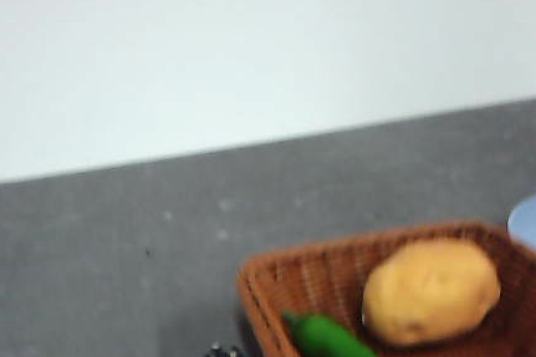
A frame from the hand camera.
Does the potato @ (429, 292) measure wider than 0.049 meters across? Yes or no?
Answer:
yes
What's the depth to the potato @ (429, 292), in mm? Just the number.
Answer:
339
